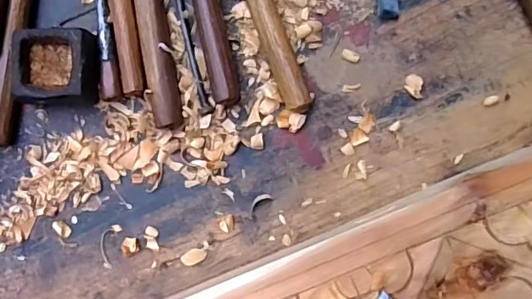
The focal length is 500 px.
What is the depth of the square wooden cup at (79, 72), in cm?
31.4
